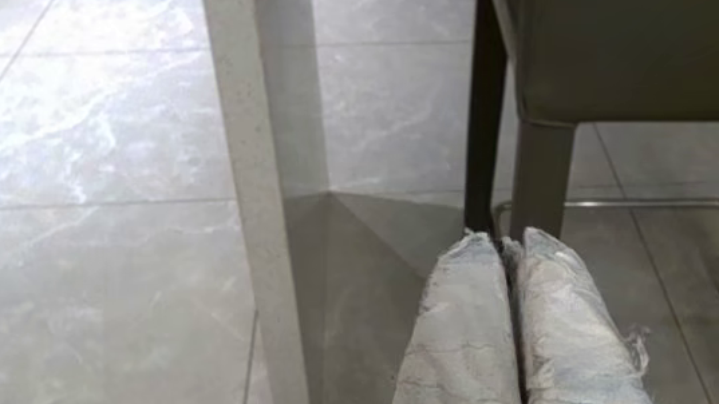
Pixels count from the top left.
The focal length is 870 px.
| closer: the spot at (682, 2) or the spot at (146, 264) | the spot at (682, 2) |
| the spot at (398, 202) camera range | 1.54 metres |
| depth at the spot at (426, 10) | 2.20 metres |
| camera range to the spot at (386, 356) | 1.21 metres |
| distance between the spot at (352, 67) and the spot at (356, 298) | 0.77 metres |
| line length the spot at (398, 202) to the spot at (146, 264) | 0.43 metres |
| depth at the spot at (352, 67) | 1.96 metres |
